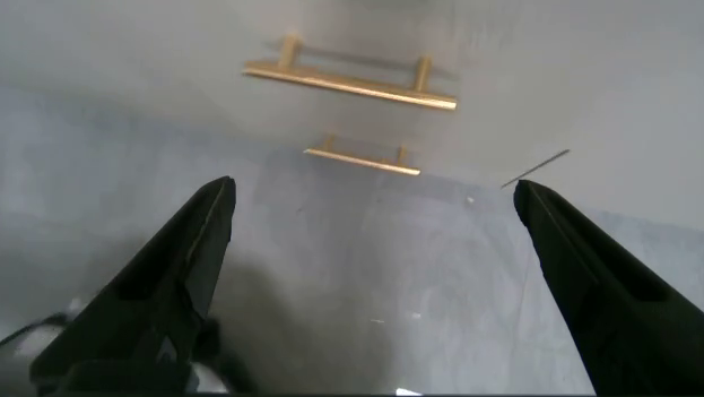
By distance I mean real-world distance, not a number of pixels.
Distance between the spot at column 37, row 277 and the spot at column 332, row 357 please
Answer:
Approx. 546 millimetres.
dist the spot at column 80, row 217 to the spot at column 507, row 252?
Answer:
Approx. 733 millimetres.
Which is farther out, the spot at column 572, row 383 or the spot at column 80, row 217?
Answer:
The spot at column 80, row 217.
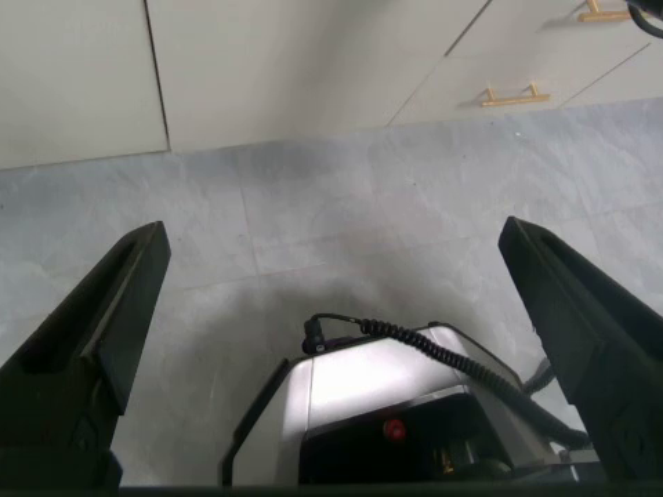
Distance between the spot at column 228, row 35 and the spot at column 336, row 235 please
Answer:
Approx. 414 millimetres.
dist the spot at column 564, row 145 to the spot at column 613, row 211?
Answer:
Approx. 193 millimetres.
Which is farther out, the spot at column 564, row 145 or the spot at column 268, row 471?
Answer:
The spot at column 564, row 145.
